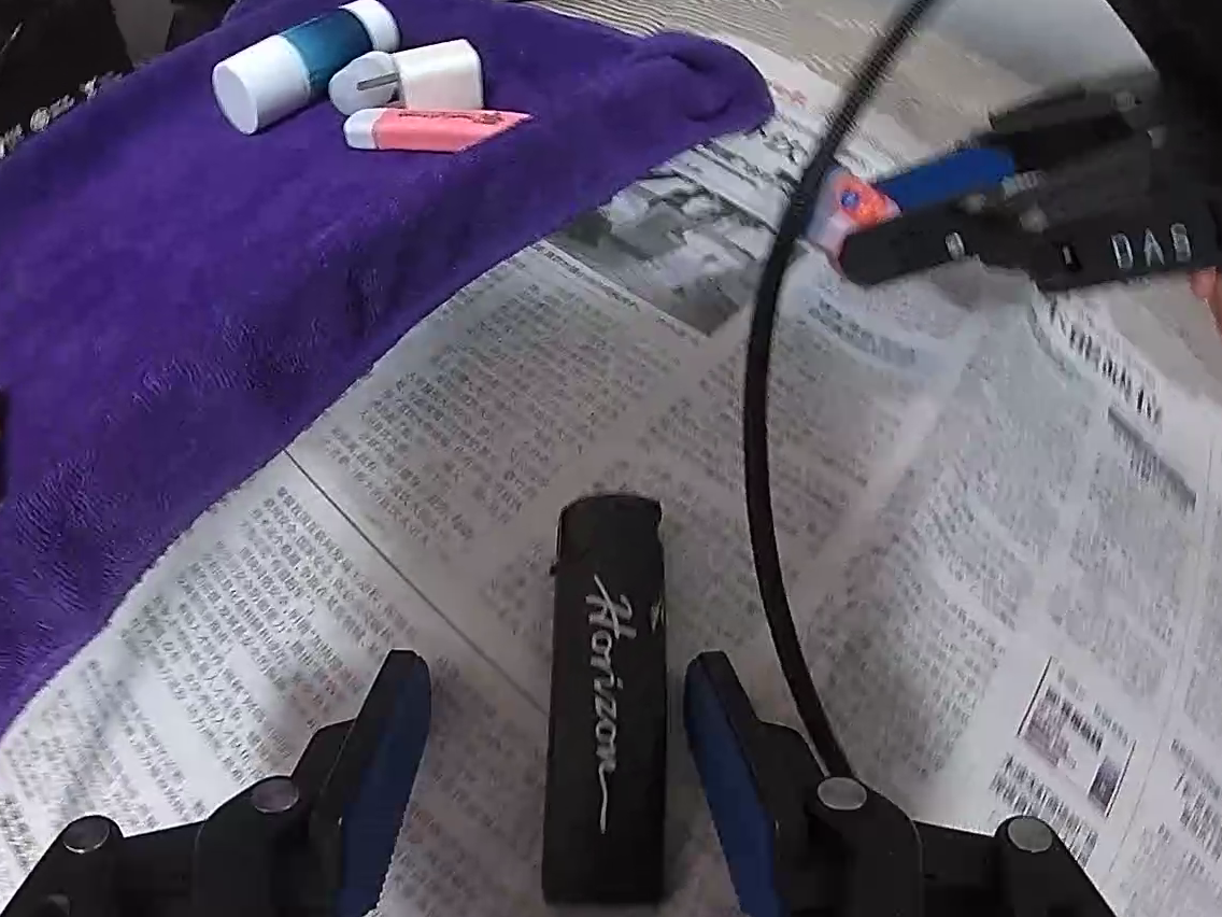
(1) Suppose a cable pulls the black lighter and the pink eraser toward the lens at the same speed. Does the black lighter arrive first?
[A] no
[B] yes
Solution: B
(2) If the items were numbered upward starting from the bottom of the picture, which of the black lighter or the pink eraser gets the smaller number?
[A] the black lighter
[B] the pink eraser
Solution: A
(3) If air were blown at the white charger from the photo's middle outward, which way would the white charger be pushed, left or right?
[A] left
[B] right
Solution: A
(4) Which way should the wrist camera pan, left or right, to bring the white charger to the middle of the image?
[A] left
[B] right
Solution: A
(5) Sweeping your gaze down the frame from its upper edge, which would you notice first, the black lighter or the pink eraser?
[A] the pink eraser
[B] the black lighter
Solution: A
